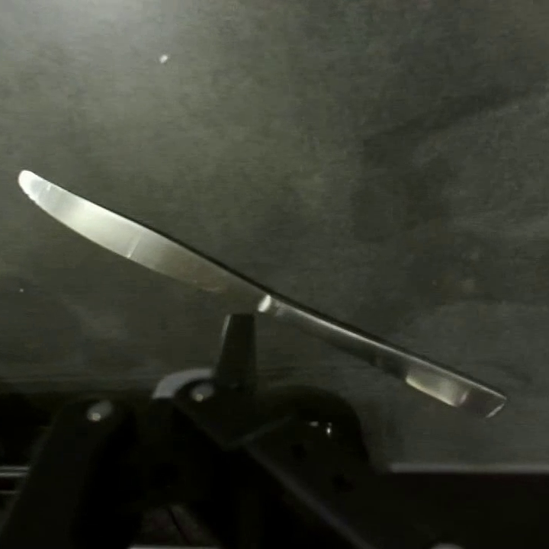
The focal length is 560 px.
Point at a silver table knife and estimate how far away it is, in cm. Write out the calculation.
Pixel: (186, 263)
Endpoints: (20, 188), (497, 412)
Size in the image = √((497 − 20)² + (412 − 188)²) = 527 px
Physical size ≈ 22.2 cm
Distance from the camera = focal length × physical size / size in the image = 560 × 22.2 / 527 = 23.6 cm
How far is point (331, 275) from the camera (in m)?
0.221
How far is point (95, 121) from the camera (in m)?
0.193
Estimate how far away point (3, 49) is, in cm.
18.2
